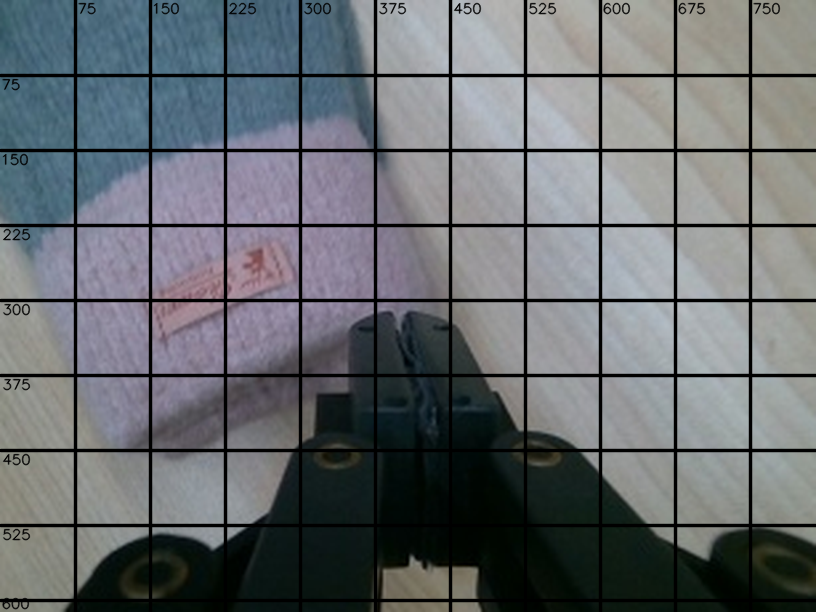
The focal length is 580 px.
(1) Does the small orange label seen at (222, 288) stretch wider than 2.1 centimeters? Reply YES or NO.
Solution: NO
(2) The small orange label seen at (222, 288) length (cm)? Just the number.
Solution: 3.2
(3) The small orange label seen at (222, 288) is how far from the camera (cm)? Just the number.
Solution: 12.1
